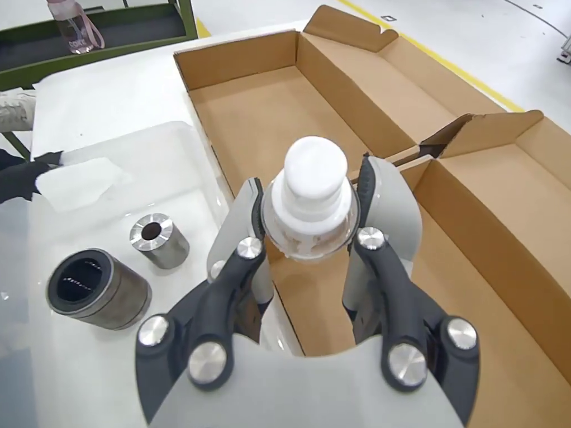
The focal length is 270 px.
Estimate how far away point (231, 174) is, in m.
0.34
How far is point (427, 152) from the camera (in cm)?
30.4
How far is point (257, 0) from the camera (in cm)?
218.2
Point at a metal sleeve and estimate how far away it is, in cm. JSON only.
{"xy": [100, 289], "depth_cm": 19.0}
